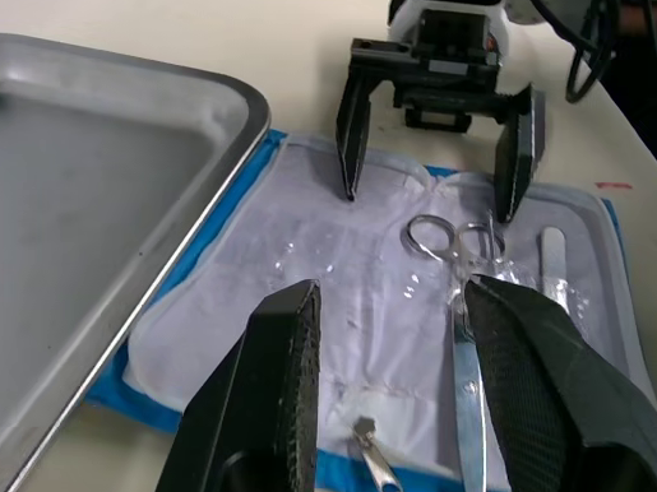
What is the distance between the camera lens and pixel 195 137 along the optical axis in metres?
0.275

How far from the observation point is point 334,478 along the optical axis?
14.6 cm

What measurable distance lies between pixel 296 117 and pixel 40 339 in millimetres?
184

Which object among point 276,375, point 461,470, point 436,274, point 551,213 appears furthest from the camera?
point 551,213

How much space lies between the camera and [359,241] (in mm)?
212

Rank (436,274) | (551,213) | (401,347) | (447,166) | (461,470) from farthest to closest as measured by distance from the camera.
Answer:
(447,166), (551,213), (436,274), (401,347), (461,470)

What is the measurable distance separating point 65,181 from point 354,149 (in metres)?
0.143

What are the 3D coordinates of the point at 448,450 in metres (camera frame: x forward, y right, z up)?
(0.151, 0.037, -0.062)

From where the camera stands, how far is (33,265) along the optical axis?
20.7cm

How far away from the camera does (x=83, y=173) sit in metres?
0.254

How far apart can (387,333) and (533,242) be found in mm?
89

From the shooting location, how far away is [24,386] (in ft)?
0.546

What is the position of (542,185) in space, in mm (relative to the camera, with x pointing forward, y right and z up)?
(252, 110, 31)

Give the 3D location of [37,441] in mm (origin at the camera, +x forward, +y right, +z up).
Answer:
(148, -85, -57)

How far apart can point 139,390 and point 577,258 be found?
0.183 meters

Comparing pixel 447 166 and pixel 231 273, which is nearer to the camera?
pixel 231 273

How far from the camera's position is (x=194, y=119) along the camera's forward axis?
0.282m

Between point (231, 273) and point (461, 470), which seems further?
point (231, 273)

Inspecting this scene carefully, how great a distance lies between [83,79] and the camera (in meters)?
0.296

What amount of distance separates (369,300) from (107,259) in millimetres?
110

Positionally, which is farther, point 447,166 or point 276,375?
point 447,166

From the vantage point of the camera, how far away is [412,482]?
5.68 inches

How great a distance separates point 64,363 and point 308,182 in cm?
12.5
